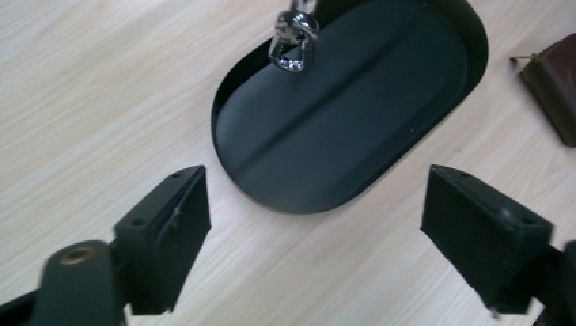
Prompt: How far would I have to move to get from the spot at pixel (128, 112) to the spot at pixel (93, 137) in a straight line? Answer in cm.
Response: 3.7 centimetres

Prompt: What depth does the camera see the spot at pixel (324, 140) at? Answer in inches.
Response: 10.9 inches

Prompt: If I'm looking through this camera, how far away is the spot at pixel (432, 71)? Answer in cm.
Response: 30.4 centimetres

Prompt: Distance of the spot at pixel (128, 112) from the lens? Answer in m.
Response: 0.264 metres

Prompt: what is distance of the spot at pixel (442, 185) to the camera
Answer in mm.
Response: 88 millimetres

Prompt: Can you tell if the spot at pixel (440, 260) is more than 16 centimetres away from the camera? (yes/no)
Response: yes

